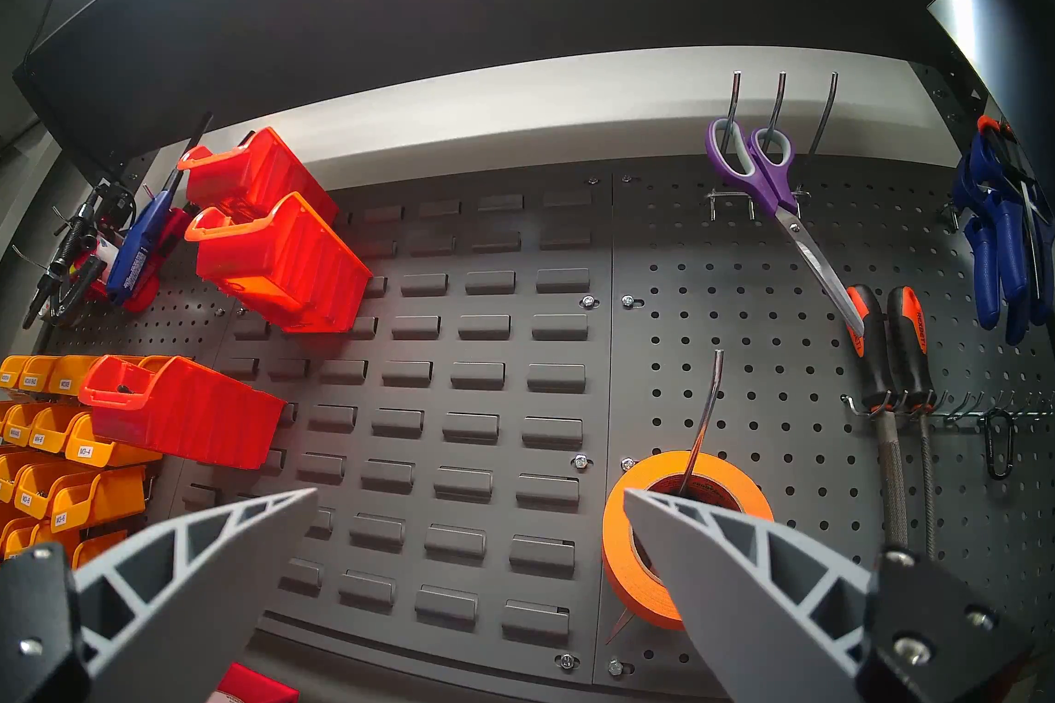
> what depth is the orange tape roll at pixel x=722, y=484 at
The distance between the lens and the orange tape roll at pixel x=722, y=484 is 294 mm.
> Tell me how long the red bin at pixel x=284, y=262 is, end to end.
The overall length of the red bin at pixel x=284, y=262 works out to 171 mm.
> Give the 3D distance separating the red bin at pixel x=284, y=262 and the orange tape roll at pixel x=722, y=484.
Measured in 3D, the distance from the red bin at pixel x=284, y=262 to the orange tape roll at pixel x=722, y=484 is 380 mm.
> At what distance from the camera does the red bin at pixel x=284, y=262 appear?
The red bin at pixel x=284, y=262 sits 371 mm from the camera.
